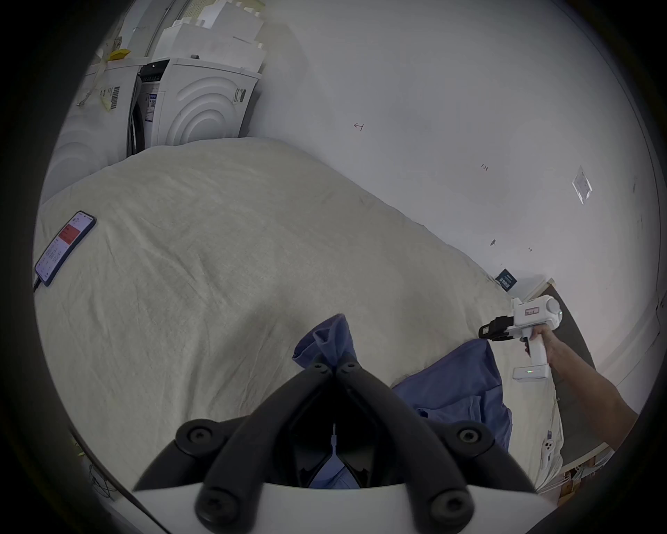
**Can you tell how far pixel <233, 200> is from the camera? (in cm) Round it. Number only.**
38

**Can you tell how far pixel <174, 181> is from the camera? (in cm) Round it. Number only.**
33

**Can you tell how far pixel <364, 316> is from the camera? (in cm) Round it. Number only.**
33

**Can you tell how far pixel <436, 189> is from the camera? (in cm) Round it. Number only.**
87

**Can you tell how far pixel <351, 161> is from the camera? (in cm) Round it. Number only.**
93

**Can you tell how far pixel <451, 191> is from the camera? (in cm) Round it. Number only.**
85

